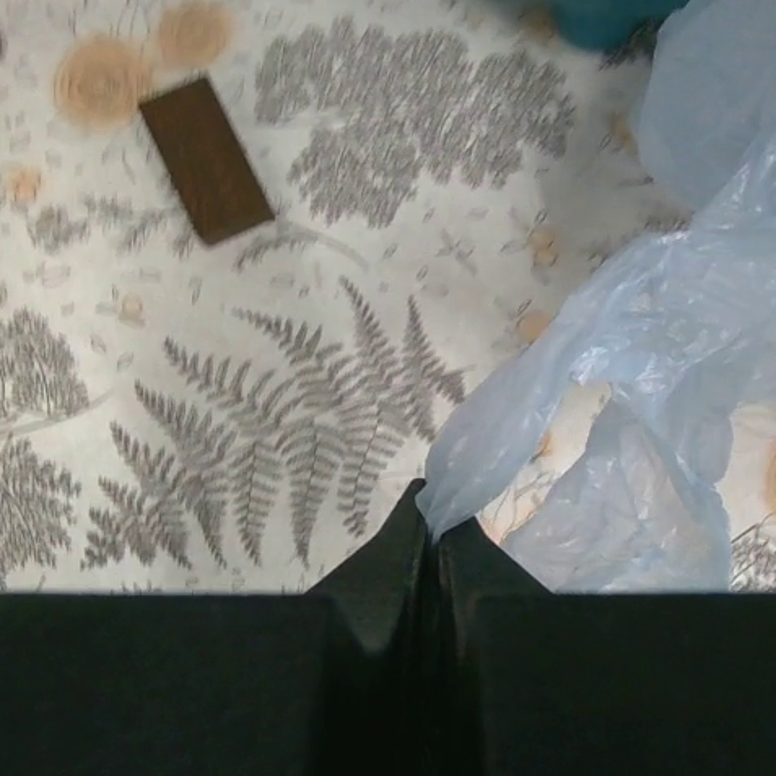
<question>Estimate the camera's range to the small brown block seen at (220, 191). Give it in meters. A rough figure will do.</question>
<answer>0.26 m</answer>
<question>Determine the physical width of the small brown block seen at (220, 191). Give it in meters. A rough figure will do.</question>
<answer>0.03 m</answer>
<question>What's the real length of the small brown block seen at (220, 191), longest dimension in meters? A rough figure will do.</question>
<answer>0.06 m</answer>
